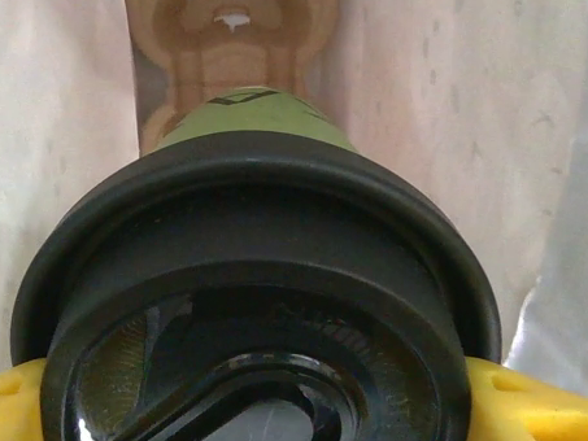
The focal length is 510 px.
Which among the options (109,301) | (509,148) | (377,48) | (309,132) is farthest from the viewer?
(377,48)

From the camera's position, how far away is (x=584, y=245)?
4.31 inches

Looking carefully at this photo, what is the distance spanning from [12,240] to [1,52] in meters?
0.055

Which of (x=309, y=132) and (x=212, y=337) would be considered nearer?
(x=212, y=337)

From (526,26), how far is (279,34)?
0.577 ft

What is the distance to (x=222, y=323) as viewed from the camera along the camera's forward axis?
0.071 meters

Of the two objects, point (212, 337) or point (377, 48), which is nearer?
point (212, 337)

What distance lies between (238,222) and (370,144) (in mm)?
187

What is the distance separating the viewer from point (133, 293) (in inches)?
2.62

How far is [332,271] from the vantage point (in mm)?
67

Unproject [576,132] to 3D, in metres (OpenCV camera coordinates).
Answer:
(0.058, -0.018, 0.110)

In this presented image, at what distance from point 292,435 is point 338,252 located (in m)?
0.030

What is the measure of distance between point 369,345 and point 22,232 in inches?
4.87

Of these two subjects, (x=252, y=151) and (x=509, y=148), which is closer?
(x=252, y=151)

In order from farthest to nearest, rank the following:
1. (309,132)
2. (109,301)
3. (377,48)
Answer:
(377,48) > (309,132) > (109,301)

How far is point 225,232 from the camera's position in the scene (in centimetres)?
7.0

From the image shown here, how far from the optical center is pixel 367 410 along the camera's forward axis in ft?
0.259

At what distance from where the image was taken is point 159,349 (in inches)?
2.84

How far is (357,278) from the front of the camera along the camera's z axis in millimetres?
68

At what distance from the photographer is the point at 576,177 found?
0.363ft

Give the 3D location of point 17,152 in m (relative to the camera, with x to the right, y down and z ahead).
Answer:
(-0.086, -0.021, 0.151)

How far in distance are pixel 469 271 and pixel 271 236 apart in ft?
0.118

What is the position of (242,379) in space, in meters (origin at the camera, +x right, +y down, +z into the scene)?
(-0.008, 0.023, 0.074)
